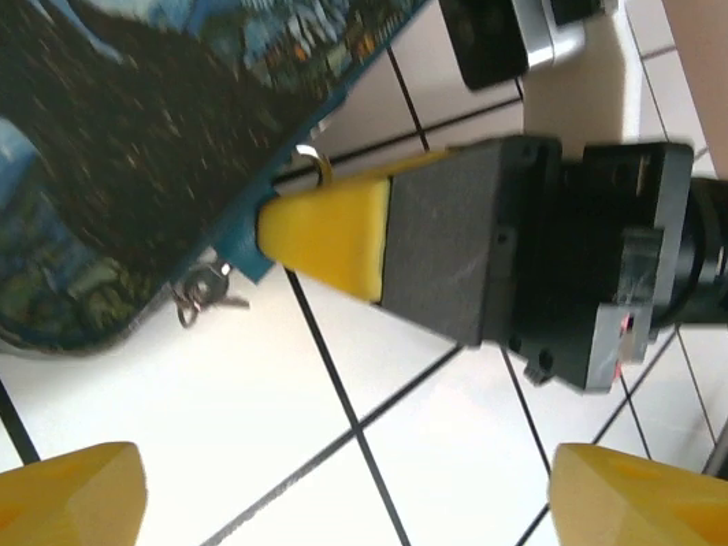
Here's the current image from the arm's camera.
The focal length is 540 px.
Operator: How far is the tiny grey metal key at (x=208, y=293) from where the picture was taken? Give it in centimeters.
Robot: The camera is 17.5 centimeters from the tiny grey metal key at (x=208, y=293).
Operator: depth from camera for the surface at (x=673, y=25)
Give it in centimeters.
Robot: Around 53.3 centimeters.
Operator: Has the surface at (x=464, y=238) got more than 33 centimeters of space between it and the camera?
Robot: no
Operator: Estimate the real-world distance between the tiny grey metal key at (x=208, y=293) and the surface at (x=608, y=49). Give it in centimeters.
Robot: Best guess: 14.3 centimeters.
